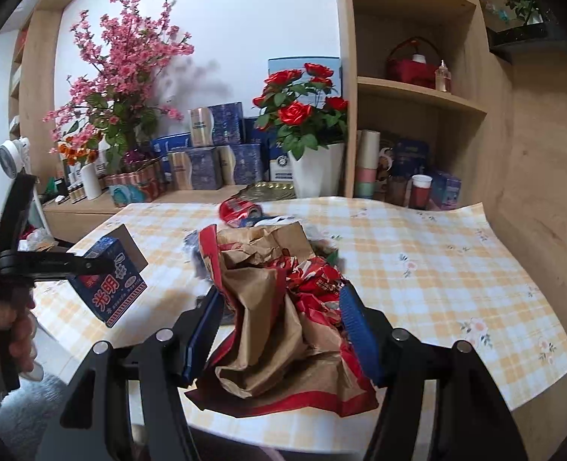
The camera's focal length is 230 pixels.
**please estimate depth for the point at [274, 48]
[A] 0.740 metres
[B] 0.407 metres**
[A] 0.740 metres

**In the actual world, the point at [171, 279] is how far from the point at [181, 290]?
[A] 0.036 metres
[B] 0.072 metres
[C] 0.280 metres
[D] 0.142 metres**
[A] 0.036 metres

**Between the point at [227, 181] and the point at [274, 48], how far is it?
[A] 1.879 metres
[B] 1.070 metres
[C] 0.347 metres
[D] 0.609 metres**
[D] 0.609 metres

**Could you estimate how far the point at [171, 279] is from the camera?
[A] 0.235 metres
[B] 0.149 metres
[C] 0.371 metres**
[C] 0.371 metres

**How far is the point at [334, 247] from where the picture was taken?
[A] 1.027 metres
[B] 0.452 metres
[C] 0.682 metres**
[B] 0.452 metres

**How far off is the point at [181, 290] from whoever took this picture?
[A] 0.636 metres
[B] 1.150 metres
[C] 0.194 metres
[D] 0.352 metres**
[D] 0.352 metres

